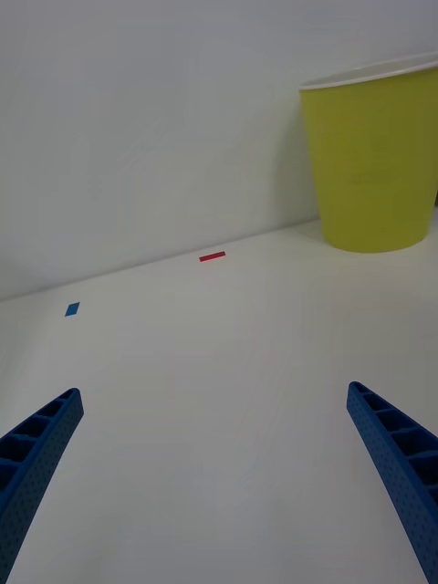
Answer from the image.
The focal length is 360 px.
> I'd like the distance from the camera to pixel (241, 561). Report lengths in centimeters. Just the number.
22.7
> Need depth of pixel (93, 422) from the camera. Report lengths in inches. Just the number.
13.9
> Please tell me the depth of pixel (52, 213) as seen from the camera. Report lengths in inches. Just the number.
23.1
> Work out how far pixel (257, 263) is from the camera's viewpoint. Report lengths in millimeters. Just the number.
573
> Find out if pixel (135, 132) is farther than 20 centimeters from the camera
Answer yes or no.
yes
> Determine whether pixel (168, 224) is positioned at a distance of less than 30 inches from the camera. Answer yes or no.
yes
